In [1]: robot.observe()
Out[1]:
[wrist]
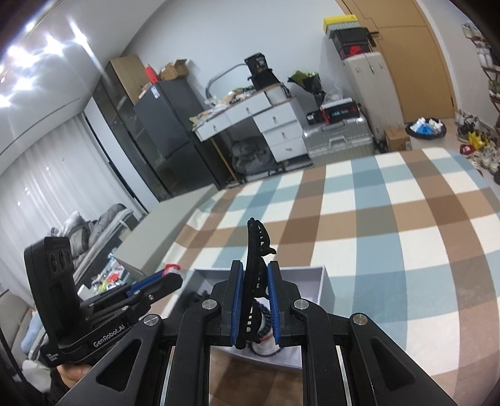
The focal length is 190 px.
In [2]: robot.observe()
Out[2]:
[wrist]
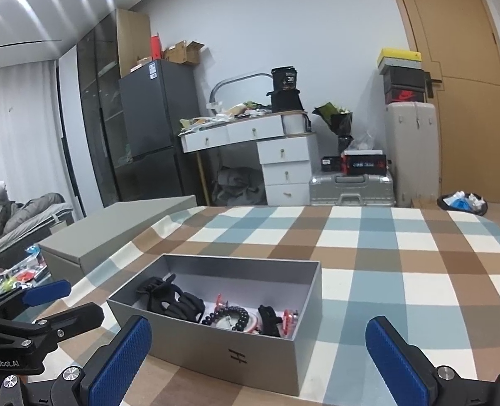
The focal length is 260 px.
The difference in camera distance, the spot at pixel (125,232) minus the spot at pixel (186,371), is 29.5 centimetres.
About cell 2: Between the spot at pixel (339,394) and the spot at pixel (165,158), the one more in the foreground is the spot at pixel (339,394).
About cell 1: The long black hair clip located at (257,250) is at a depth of 12.7 centimetres.
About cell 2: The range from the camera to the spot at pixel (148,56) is 204.3 centimetres.
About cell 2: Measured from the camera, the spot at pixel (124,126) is 217.1 centimetres away.
